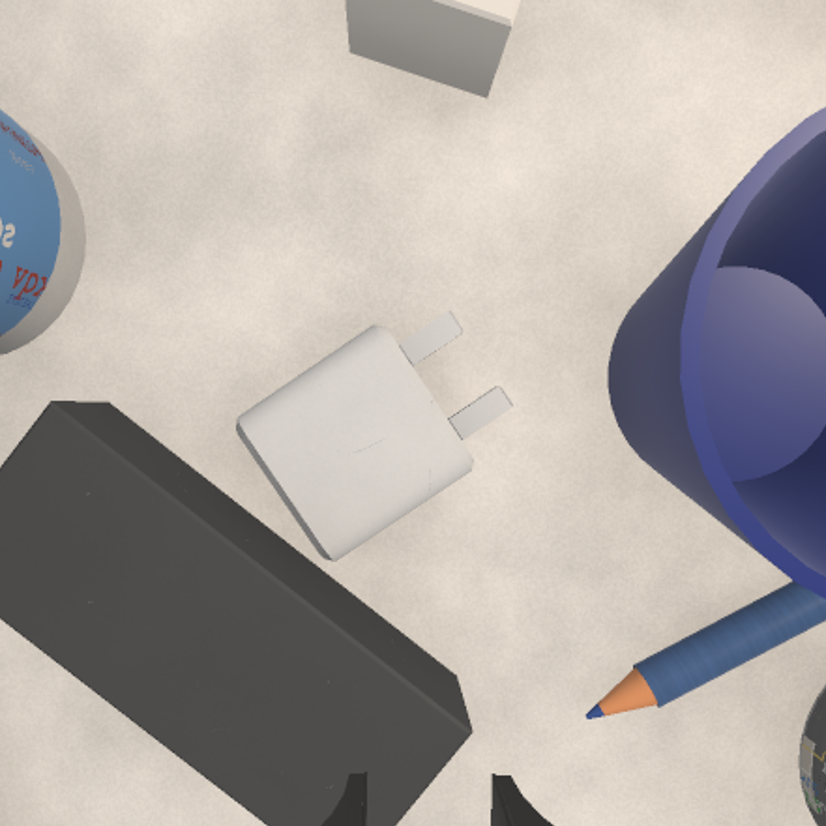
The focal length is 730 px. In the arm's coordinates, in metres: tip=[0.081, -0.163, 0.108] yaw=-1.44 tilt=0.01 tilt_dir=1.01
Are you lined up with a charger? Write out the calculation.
Charger: at (364, 437)
Going straight down, the gripper lands at: (420, 732)
Offset right in the image ≈ -0.013 m
Offset up in the image ≈ 0.062 m
Image right, in the arm's axes = (cos(yaw), sin(yaw)) = (cos(-1.44), sin(-1.44)) = (0.130, -0.991)
Image up, in the arm's axes = (-sin(yaw), cos(yaw)) = (0.991, 0.130)
Move = offset right × image right + offset up × image up = -0.013 × (0.130, -0.991) + 0.062 × (0.991, 0.130) = (0.060, 0.021) m
Target = tip + move = (0.081, -0.163) + (0.060, 0.021) = (0.141, -0.142) m
Length of the move = √(0.060² + 0.021²) = 0.064 m
Lined up (within 0.02 m)? 0.064 ≥ 0.02, so no
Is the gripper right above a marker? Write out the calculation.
Marker: at (718, 649)
Going straight down, the gripper lands at: (420, 732)
Offset right in the image ≈ 0.074 m
Offset up in the image ≈ 0.011 m
Image right, in the arm's axes = (cos(yaw), sin(yaw)) = (cos(-1.44), sin(-1.44)) = (0.130, -0.991)
Image up, in the arm's axes = (-sin(yaw), cos(yaw)) = (0.991, 0.130)
Move = offset right × image right + offset up × image up = 0.074 × (0.130, -0.991) + 0.011 × (0.991, 0.130) = (0.021, -0.072) m
Target = tip + move = (0.081, -0.163) + (0.021, -0.072) = (0.102, -0.235) m
Length of the move = √(0.021² + (-0.072)²) = 0.075 m
Lined up (within 0.02 m)? 0.075 ≥ 0.02, so no
